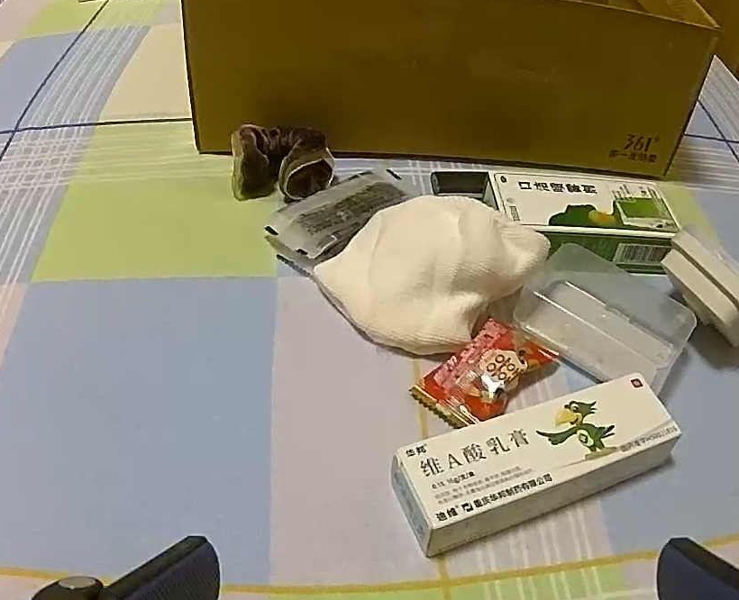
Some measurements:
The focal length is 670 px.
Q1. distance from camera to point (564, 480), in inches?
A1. 10.1in.

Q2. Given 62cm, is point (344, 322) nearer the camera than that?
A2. Yes.

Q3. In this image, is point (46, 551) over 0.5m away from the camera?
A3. No.

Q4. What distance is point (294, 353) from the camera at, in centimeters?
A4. 33.3cm.

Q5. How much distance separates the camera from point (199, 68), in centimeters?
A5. 40.2cm.

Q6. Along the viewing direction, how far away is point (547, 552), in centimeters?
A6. 26.2cm.

